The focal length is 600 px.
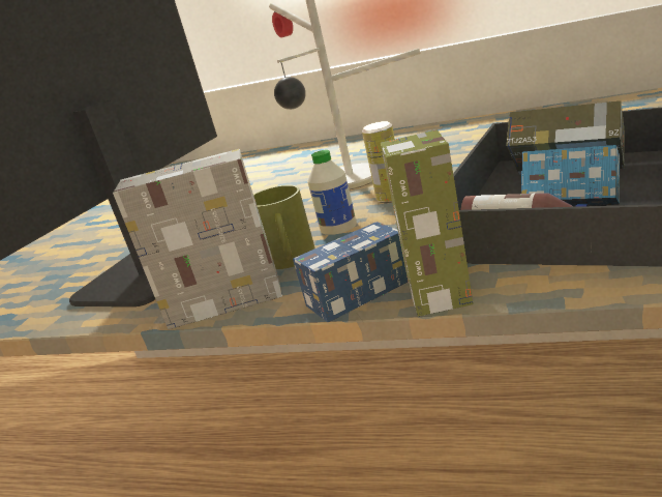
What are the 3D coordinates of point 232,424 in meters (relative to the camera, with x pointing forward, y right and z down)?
(1.689, -0.278, 0.493)

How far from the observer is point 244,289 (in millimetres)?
804

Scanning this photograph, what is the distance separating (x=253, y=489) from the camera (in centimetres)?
144.4

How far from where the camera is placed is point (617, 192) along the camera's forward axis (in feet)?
2.588

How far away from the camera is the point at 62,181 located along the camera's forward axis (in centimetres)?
86.0

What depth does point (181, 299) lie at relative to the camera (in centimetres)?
79.5

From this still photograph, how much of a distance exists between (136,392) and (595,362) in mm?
1396

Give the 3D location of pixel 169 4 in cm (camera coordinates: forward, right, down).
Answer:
(107.6, -28.9, -43.5)

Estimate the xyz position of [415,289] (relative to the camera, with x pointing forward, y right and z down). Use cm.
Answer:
(67.8, 9.6, 4.7)

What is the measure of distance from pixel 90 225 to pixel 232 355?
811 millimetres

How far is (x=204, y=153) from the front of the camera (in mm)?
1704

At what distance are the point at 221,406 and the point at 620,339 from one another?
1151 mm

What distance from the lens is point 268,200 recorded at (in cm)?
93.7

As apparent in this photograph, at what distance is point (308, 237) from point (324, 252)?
0.544 ft

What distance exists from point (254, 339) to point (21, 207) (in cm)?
35.5

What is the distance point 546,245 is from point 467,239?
3.90 inches

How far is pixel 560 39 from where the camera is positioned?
132.7 cm

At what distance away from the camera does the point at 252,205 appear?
0.763 meters
